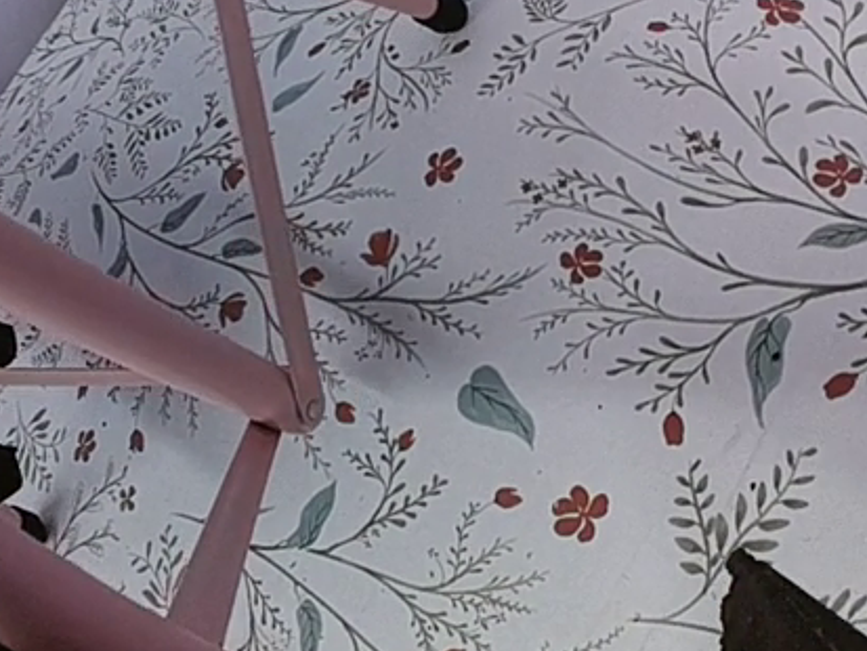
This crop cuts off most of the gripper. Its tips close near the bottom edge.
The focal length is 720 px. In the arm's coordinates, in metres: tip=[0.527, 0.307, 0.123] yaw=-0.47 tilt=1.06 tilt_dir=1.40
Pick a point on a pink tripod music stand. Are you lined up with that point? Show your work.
Pink tripod music stand: at (57, 599)
Going straight down, the gripper lands at: (603, 621)
Error right in the image ≈ -0.019 m
Error up in the image ≈ -0.001 m
Image right, in the arm's axes = (cos(yaw), sin(yaw)) = (cos(-0.47), sin(-0.47)) = (0.892, -0.453)
Image up, in the arm's axes = (-sin(yaw), cos(yaw)) = (0.453, 0.892)
Move = error right × image right + error up × image up = -0.019 × (0.892, -0.453) + (-0.001) × (0.453, 0.892) = (-0.017, 0.008) m
Target = tip + move = (0.527, 0.307) + (-0.017, 0.008) = (0.510, 0.315) m
Length of the move = √((-0.017)² + 0.008²) = 0.019 m
Lined up (within 0.02 m)? 0.019 < 0.02, so yes
